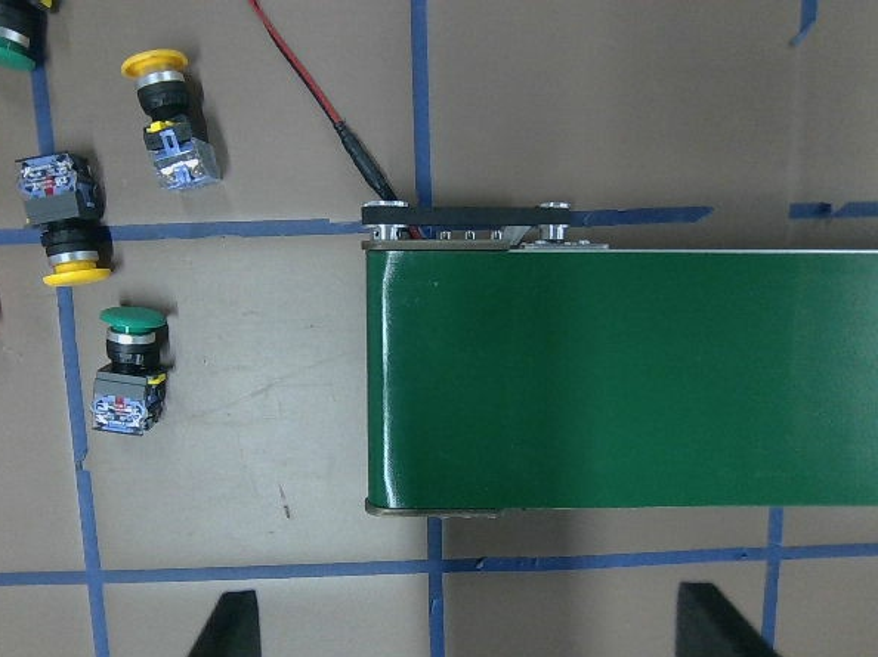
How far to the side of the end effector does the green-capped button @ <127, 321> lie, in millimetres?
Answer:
left 188
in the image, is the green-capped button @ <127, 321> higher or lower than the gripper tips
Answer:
higher
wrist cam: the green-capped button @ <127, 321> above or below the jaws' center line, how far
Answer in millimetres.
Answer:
up 50
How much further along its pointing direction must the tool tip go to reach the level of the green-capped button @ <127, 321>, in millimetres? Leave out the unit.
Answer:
268
